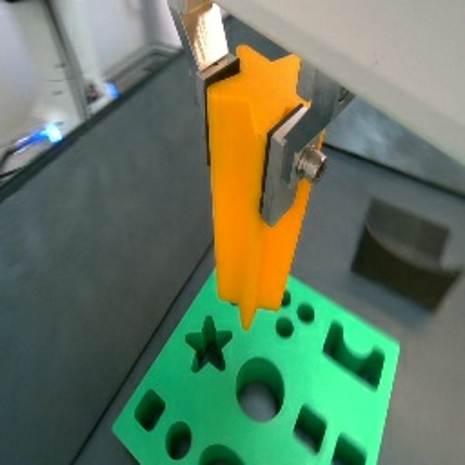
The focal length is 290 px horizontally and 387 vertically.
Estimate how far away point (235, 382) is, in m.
0.307
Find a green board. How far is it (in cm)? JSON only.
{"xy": [346, 429], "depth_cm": 28.0}
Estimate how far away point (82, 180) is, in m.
0.356
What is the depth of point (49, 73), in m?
0.480
